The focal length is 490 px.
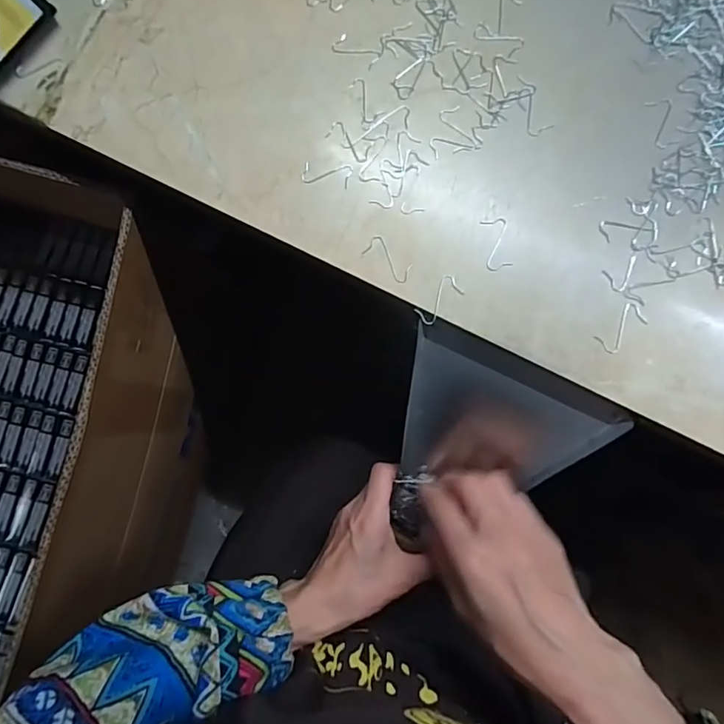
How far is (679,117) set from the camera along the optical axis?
13.02 inches

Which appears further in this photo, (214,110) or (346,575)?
(346,575)

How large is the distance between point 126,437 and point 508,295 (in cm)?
35.6

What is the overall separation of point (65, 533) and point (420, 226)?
1.131ft

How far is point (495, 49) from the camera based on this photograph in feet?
1.10

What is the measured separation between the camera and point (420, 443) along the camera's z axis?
401 mm

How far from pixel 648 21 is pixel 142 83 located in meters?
0.37

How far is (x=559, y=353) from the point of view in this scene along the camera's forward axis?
1.049 feet

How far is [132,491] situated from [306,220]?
0.34 metres

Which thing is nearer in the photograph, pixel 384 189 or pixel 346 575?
pixel 384 189

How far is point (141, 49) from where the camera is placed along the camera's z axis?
0.34 metres

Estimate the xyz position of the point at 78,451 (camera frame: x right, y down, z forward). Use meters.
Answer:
(-0.214, 0.066, 0.364)

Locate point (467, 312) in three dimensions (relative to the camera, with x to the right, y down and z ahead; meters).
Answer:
(0.068, -0.034, 0.323)

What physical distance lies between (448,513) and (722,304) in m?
0.22

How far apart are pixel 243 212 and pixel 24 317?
38.8cm

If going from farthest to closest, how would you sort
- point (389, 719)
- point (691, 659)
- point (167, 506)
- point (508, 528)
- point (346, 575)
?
1. point (691, 659)
2. point (167, 506)
3. point (346, 575)
4. point (508, 528)
5. point (389, 719)

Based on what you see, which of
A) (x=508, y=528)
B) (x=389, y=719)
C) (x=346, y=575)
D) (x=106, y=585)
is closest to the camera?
(x=389, y=719)

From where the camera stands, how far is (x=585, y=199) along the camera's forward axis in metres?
0.33

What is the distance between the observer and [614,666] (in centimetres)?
28.7

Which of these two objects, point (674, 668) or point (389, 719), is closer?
point (389, 719)

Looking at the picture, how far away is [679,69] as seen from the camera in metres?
0.33

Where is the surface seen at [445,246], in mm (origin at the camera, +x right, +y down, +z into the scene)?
(55, -78, 326)

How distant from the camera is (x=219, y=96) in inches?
13.17
